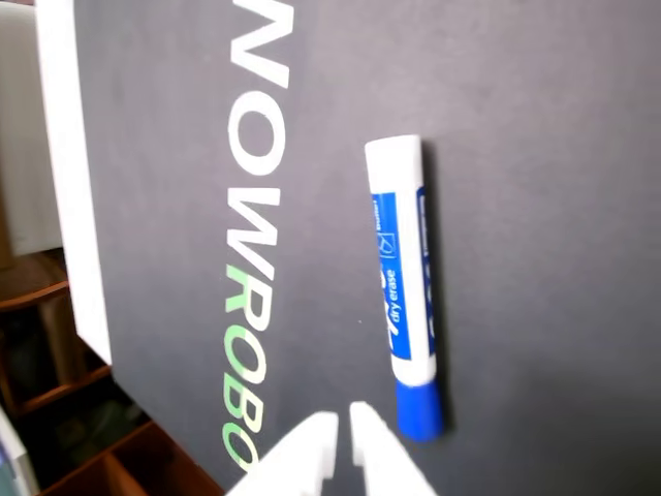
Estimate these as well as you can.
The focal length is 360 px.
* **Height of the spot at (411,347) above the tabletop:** 1.5 cm
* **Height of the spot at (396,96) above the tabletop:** 0.0 cm
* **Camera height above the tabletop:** 12.9 cm
